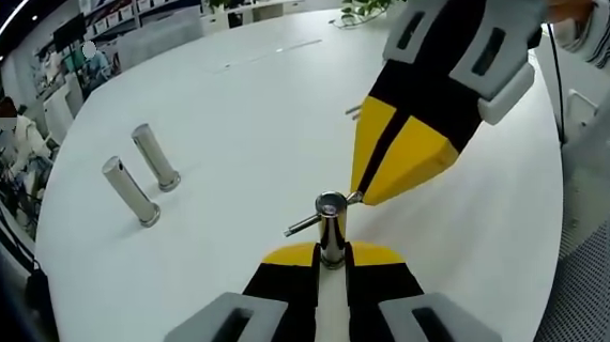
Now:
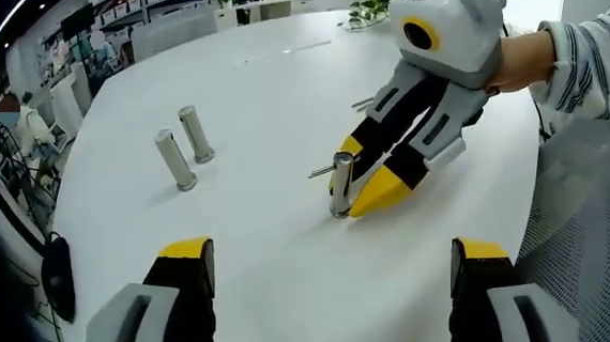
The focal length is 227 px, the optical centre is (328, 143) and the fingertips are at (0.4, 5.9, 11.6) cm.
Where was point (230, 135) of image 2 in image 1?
[204, 152]
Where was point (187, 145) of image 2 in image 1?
[147, 172]
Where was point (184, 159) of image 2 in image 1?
[141, 189]
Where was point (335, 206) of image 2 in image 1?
[327, 258]
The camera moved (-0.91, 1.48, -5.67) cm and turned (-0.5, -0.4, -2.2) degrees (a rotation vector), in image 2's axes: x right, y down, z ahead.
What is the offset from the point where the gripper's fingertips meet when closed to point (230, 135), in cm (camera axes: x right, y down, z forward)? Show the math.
In image 1: (204, 152)
Lens distortion: too large to triangulate
Depth ~ 27.2 cm
Right of the camera ~ -12.5 cm
Down from the camera ~ -1.1 cm
From the fingertips = (right, down, depth) - fingertips = (-12.5, -1.1, 27.2) - (0.4, 5.9, 11.6) = (-12.9, -7.0, 15.6) cm
Between the fingers? no
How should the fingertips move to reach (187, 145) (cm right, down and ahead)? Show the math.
In image 1: (147, 172)
Lens distortion: too large to triangulate
Depth ~ 25.5 cm
Right of the camera ~ -18.3 cm
Down from the camera ~ 0.3 cm
From the fingertips = (right, down, depth) - fingertips = (-18.3, 0.3, 25.5) - (0.4, 5.9, 11.6) = (-18.7, -5.6, 13.9) cm
Between the fingers? no
